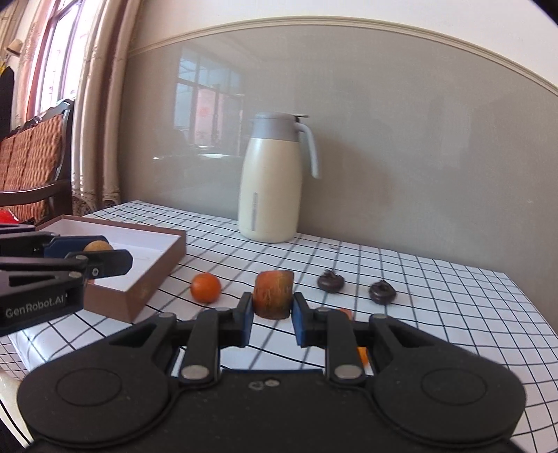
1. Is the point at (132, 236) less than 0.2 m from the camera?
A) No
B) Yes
A
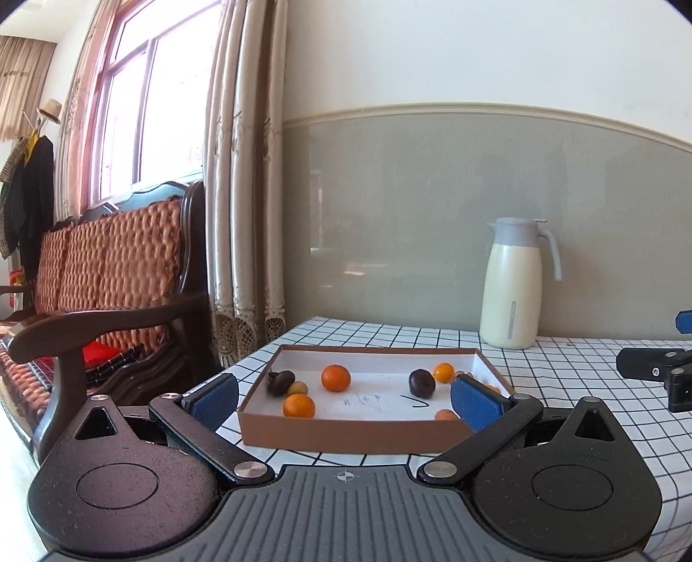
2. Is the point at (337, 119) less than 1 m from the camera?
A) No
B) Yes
B
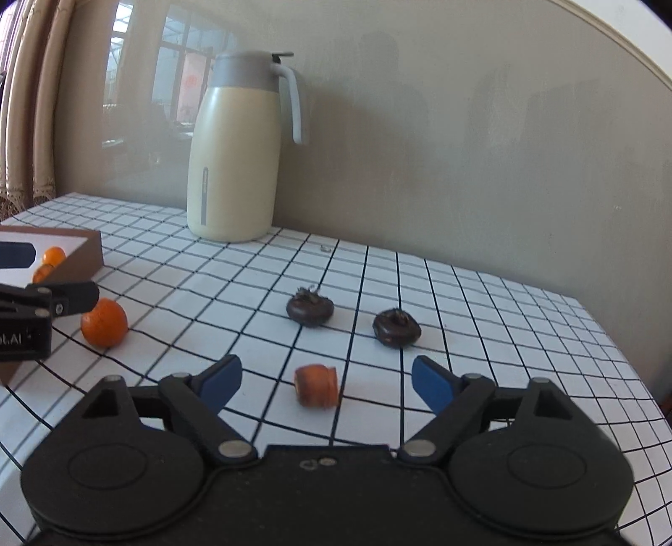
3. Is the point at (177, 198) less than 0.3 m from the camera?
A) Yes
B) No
B
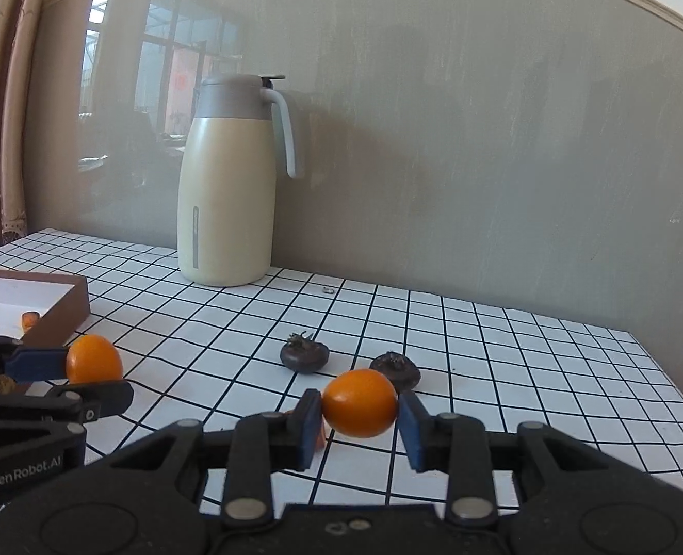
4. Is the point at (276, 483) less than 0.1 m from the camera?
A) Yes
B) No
B
